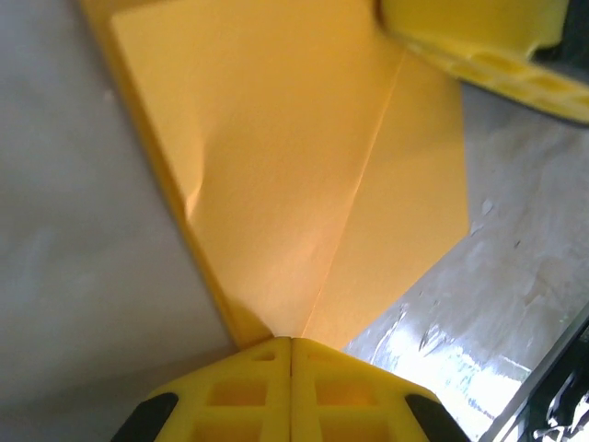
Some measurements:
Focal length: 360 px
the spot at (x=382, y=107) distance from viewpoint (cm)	9.5
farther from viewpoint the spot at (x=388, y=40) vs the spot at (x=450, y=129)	spot at (x=450, y=129)
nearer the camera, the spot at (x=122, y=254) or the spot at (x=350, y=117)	spot at (x=122, y=254)
